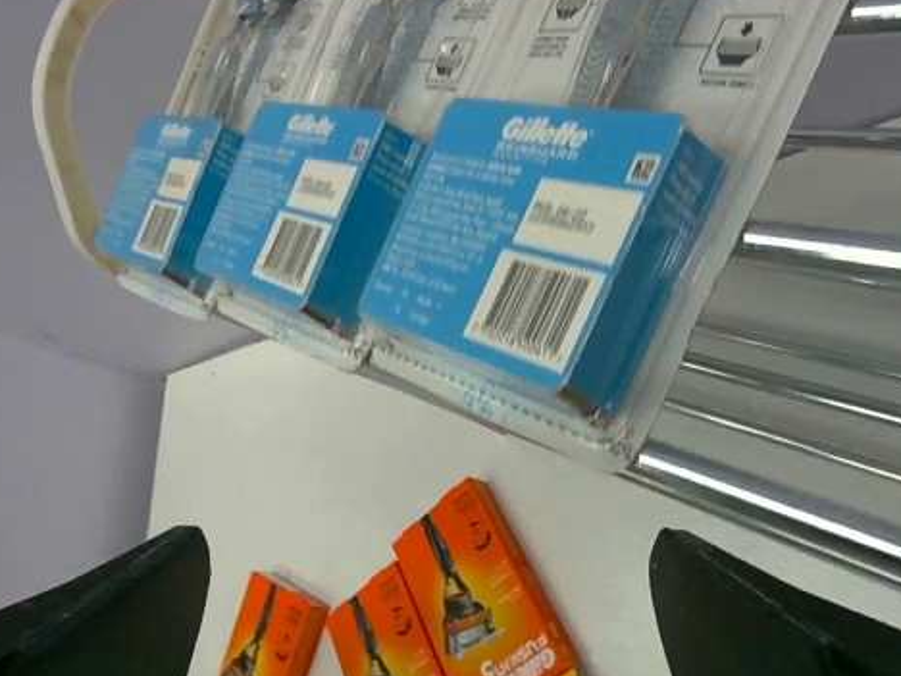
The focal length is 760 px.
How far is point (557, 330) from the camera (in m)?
0.181
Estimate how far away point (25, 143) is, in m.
0.582
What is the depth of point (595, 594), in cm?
56.7
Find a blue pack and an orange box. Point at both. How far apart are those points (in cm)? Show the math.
Blue pack: pixel (551, 220), depth ~ 19.0 cm
Orange box: pixel (276, 630), depth ~ 74.5 cm
Gap in the image plane ~ 30.6 cm
Depth gap = 74.5 - 19.0 = 55.5 cm
Total distance = sqrt(gap in the image plane**2 + depth gap**2) = sqrt(30.6**2 + 55.5**2) = 63.4 cm
